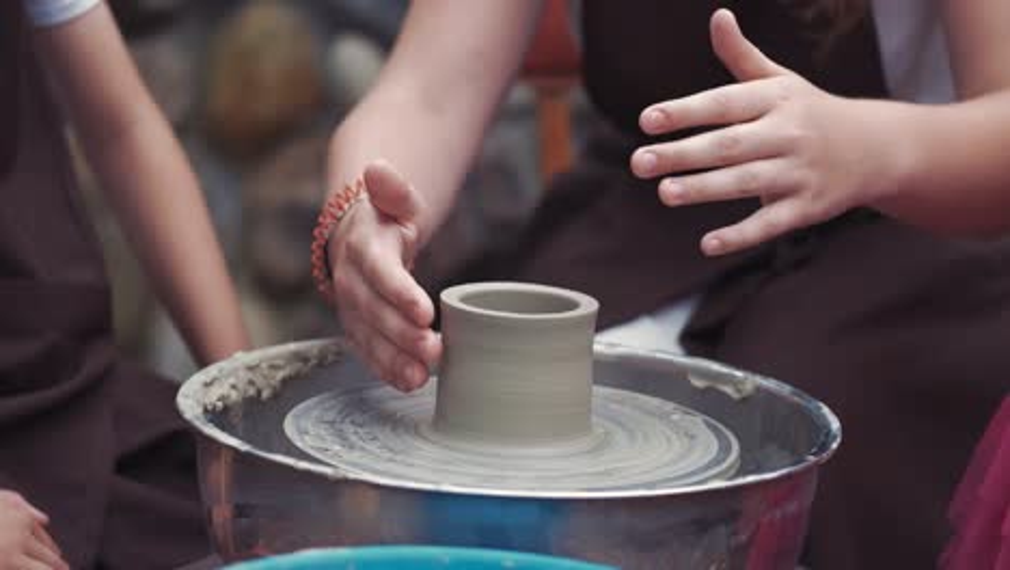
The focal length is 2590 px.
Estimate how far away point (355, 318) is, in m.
1.628
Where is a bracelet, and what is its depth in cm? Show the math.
Pixel: (326, 232)
Endpoints: (316, 288), (359, 178)
Size in the image = sqrt((359 - 316)**2 + (288 - 178)**2) = 118 px
Real size ~ 7.9 cm
Depth = focal length * real size / size in the image = 2590 * 7.9 / 118 = 173.4 cm
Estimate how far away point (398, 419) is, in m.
1.611
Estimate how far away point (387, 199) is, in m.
1.625
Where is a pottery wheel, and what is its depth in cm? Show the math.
Pixel: (592, 463)
Endpoints: (285, 428), (734, 454)
Size in the image = sqrt((734 - 285)**2 + (454 - 428)**2) = 450 px
Real size ~ 27.2 cm
Depth = focal length * real size / size in the image = 2590 * 27.2 / 450 = 156.6 cm
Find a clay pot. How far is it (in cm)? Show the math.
Pixel: (516, 365)
Endpoints: (510, 443), (523, 283)
Size in the image = sqrt((523 - 510)**2 + (443 - 283)**2) = 161 px
Real size ~ 9.6 cm
Depth = focal length * real size / size in the image = 2590 * 9.6 / 161 = 154.4 cm
